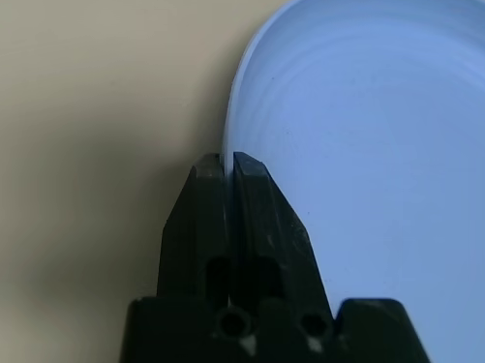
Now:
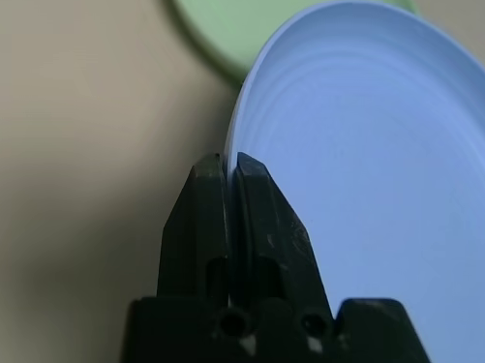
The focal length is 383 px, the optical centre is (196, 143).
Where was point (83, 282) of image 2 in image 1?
[207, 129]
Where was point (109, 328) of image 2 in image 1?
hidden
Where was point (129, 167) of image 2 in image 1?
[241, 21]
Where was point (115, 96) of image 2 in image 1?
out of view
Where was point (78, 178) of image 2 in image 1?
[191, 31]
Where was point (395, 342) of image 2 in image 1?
on the gripper
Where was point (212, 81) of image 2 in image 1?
out of view
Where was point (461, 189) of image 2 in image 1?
out of view
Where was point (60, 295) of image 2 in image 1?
[186, 141]
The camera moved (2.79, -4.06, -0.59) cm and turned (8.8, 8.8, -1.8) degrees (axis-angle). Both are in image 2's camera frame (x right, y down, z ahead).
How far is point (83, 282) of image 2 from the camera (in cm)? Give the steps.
Match in image 1: (207, 129)
Lens distortion: small
Without the rotation = (207, 129) rotated by (-8.8, -8.8, 1.8) degrees = (147, 188)
Disparity in y = 188 - 282 = -94 px
Pixels from centre = 188 - 143 = 45 px
Depth = (focal length * move down - pixels from centre * move ahead) / disparity = (383 * (-4.06) - 45 * (-0.59)) / (-94) = (-1554.98 - (-26.55)) / (-94) = -1528.43 / (-94) = 16.3 cm
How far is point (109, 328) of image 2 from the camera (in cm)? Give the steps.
Match in image 1: hidden, so can't triangulate
Estimated depth ~ 15.6 cm
